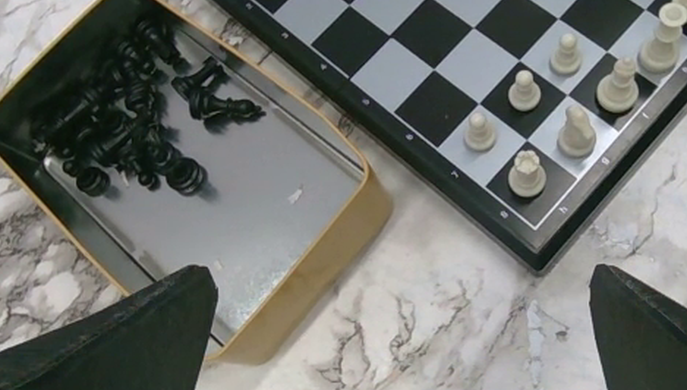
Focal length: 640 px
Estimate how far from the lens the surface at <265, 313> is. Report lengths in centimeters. ~28.8 cm.
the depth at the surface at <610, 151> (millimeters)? ~292 mm.
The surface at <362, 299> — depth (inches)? ~12.6 in.
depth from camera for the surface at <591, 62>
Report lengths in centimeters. ~30.9 cm.
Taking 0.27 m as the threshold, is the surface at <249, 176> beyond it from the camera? Yes.
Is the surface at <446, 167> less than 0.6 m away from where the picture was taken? Yes.
